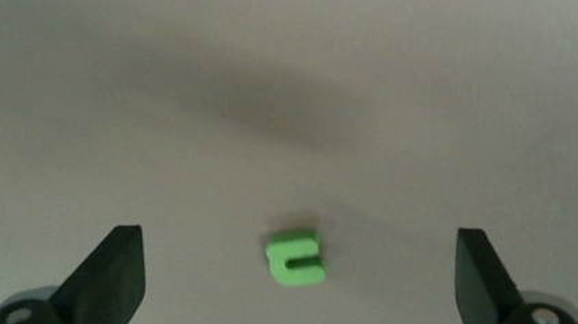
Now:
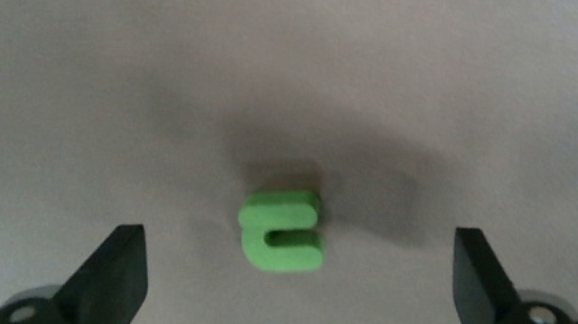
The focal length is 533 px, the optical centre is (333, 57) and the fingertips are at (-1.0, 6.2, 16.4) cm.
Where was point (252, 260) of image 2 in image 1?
[276, 278]
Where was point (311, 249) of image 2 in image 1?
[318, 268]
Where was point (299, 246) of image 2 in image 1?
[309, 267]
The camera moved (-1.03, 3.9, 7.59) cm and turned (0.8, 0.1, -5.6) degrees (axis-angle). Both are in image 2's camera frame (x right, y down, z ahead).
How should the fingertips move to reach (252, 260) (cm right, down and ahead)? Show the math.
Match in image 1: (276, 278)
Lens distortion: small, but the shift is too small to rely on once the turn is undone
Depth ≈ 16.4 cm
Right of the camera = (x - centre x) · depth / focal length = (252 - 333) · 16.4 / 533 = -2.5 cm
Down from the camera = (y - centre y) · depth / focal length = (260 - 57) · 16.4 / 533 = 6.2 cm
Offset = (right, down, depth) - fingertips = (-2.5, 6.2, 16.4) - (-1.0, 6.2, 16.4) = (-1.5, 0.0, 0.0) cm
If I closed now, would that point be between the fingertips? yes
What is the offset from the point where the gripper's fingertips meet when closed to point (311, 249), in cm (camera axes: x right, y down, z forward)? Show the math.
Match in image 1: (318, 268)
Lens distortion: small
With the camera's turn undone = (318, 268) rotated by (-0.8, -0.1, 5.6) degrees = (296, 274)
Parallax in y = 274 - 249 = 25 px
Pixels from centre = 274 - 57 = 217 px
Depth = (focal length · move down - pixels from centre · move ahead) / parallax = (533 · 3.9 - 217 · 7.59) / 25 = (2078.7 - 1647.03) / 25 = 431.67 / 25 = 17.3 cm
Right of the camera = (x - centre x) · depth / focal length = (311 - 333) · 17.3 / 533 = -0.7 cm
Down from the camera = (y - centre y) · depth / focal length = (249 - 57) · 17.3 / 533 = 6.2 cm
Offset = (right, down, depth) - fingertips = (-0.7, 6.2, 17.3) - (-1.0, 6.2, 16.4) = (0.3, 0.0, 0.9) cm
If I closed now, would that point be between the fingertips? maybe
